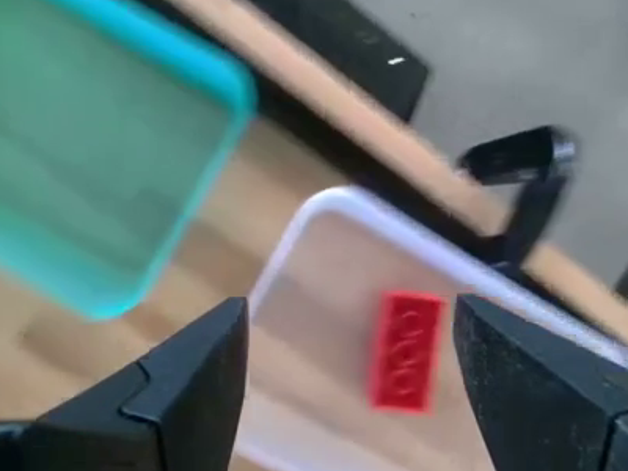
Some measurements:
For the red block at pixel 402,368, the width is 0.035 m.
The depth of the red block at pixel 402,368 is 0.295 m.
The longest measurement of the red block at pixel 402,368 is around 0.071 m.
